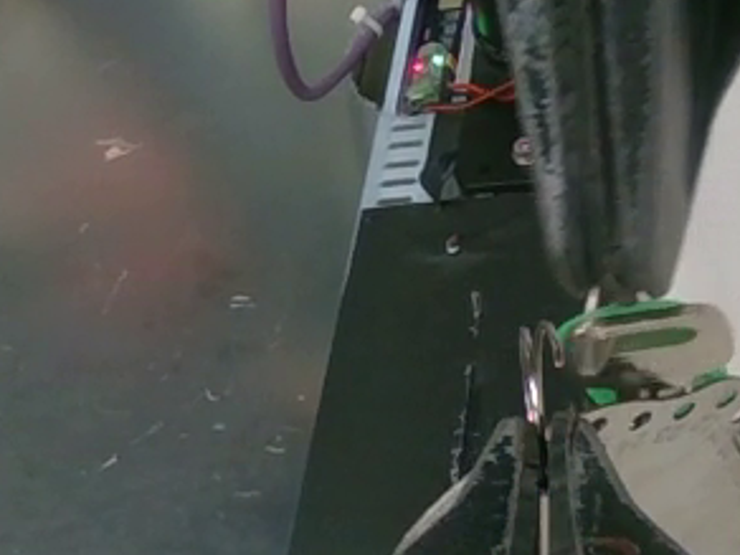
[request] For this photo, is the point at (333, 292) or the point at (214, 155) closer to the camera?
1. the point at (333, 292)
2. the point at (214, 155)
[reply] 1.
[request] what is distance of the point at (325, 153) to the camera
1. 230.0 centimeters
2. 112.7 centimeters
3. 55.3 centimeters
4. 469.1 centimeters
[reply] 3.
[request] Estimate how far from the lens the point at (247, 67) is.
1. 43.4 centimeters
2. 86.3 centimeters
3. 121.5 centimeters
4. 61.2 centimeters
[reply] 4.
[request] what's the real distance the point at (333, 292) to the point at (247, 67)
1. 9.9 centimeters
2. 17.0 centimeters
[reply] 2.
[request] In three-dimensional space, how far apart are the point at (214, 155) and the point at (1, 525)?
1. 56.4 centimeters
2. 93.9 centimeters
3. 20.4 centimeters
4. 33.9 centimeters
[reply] 3.
